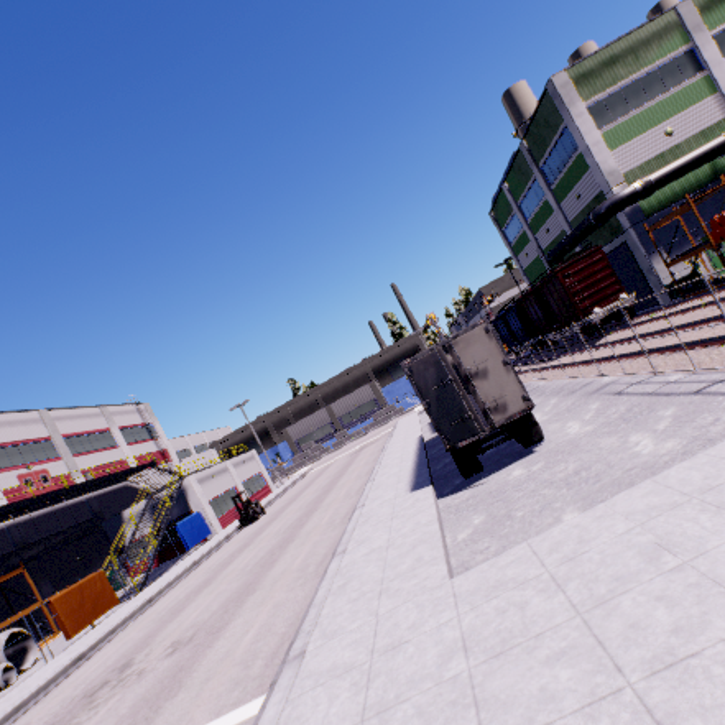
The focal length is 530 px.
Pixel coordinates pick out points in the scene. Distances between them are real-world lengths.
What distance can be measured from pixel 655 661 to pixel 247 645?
8.82m

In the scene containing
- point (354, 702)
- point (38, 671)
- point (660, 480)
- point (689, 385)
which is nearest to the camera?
point (354, 702)

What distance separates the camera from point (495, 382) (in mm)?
14423

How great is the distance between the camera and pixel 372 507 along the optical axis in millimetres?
16643

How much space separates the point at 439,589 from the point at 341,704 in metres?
2.28

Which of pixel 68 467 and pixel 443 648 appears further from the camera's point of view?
pixel 68 467

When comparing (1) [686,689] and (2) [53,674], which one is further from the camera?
(2) [53,674]

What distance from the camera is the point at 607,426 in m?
13.2

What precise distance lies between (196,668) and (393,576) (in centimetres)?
516

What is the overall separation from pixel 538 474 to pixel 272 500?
35122 millimetres

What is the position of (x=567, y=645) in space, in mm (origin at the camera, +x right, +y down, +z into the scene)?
(1932, 2660, 4694)

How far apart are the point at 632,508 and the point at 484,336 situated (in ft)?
26.8

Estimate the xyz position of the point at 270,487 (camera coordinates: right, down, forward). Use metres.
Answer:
(-9.70, 13.50, 55.55)

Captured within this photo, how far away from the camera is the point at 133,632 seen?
18.8 metres

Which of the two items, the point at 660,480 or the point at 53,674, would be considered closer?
the point at 660,480

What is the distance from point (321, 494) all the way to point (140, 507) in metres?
17.9

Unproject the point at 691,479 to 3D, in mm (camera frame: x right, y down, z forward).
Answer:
(4349, 1558, 6714)

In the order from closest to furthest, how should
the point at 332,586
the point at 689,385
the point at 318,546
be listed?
the point at 332,586
the point at 689,385
the point at 318,546

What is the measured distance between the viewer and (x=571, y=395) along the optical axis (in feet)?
62.7

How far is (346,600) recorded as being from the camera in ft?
30.1

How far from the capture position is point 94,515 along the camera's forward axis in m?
40.6

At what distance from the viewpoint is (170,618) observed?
17.7 m

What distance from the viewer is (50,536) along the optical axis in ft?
111
